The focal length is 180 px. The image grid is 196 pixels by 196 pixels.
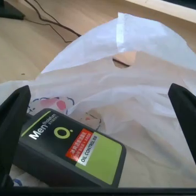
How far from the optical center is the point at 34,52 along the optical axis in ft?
1.359

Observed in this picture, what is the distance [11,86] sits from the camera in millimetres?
189

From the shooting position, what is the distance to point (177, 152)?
0.229 m

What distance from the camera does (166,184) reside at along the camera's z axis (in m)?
0.204

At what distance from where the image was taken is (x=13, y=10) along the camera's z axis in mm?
623

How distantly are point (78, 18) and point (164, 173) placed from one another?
0.578 m

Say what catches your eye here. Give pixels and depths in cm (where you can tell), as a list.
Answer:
- box (72, 149): 15.4 cm
- bag (143, 55)

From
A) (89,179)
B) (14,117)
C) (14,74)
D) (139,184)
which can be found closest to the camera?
(14,117)

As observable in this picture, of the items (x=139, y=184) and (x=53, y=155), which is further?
(x=139, y=184)

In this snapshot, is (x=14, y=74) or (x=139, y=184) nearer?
(x=139, y=184)

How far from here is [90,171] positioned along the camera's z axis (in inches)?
5.62

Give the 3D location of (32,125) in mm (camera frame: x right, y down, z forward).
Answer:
(-60, 25, 162)

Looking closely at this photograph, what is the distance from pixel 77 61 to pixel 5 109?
13.2 cm

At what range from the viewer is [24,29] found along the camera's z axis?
534mm

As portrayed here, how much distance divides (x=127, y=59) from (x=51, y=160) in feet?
1.412

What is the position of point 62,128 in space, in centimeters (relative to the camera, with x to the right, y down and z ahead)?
(-3.4, 3.0, 17.1)

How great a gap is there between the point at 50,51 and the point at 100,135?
337 millimetres

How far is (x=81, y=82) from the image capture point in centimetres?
21.9
